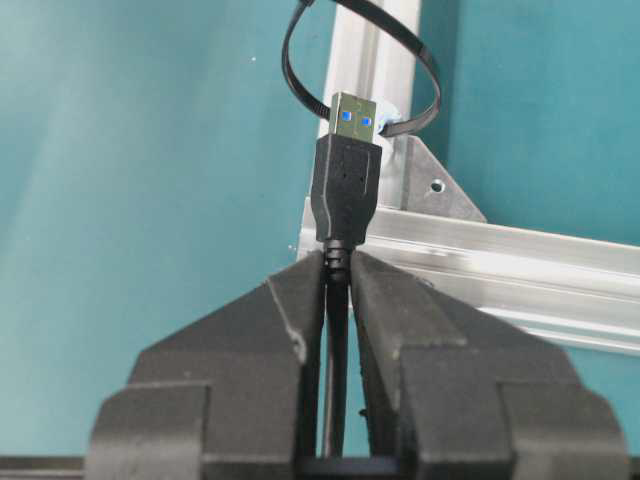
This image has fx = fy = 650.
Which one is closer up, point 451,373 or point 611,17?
Point 451,373.
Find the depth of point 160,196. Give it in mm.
I'd estimate 231 millimetres.
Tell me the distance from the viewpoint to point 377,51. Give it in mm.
Maybe 228 millimetres.
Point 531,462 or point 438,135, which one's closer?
It looks like point 531,462 is nearer.
